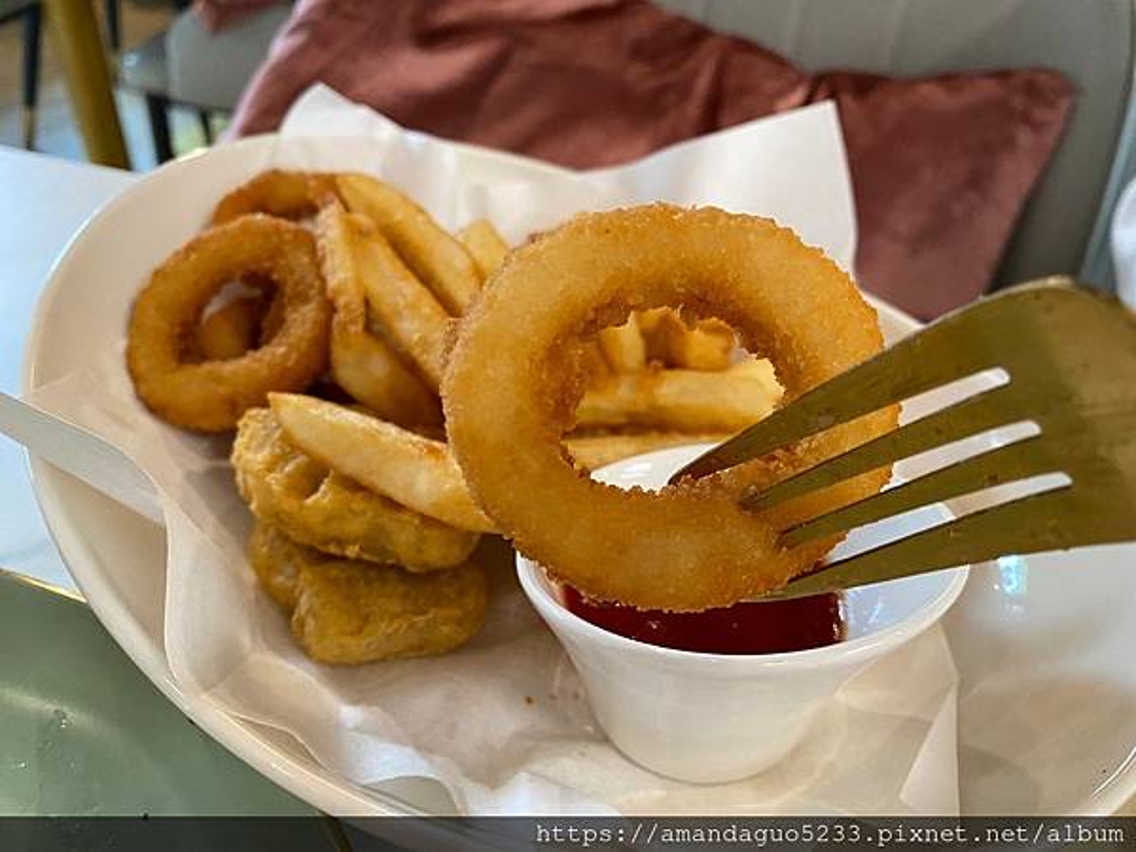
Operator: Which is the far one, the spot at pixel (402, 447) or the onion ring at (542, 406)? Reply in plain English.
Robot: Of the two, the spot at pixel (402, 447) and the onion ring at (542, 406), the farther is the spot at pixel (402, 447).
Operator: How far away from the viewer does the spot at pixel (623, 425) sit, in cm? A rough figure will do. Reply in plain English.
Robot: The estimated depth of the spot at pixel (623, 425) from the camera is 41 cm.
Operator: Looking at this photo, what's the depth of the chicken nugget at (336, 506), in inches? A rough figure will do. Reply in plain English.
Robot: The range from the camera to the chicken nugget at (336, 506) is 15 in.
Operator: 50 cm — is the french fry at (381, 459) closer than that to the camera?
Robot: yes
